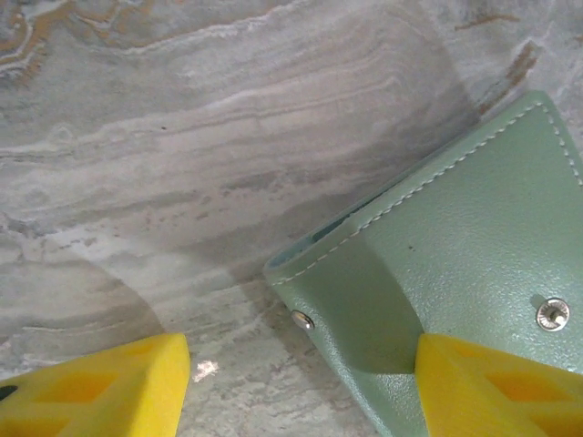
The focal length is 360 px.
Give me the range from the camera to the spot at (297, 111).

Approximately 90 millimeters.

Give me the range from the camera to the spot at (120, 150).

Approximately 85 millimeters.

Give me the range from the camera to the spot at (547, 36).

Approximately 96 millimeters.

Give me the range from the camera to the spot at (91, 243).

Approximately 88 millimeters.

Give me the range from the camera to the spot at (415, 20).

Approximately 90 millimeters.

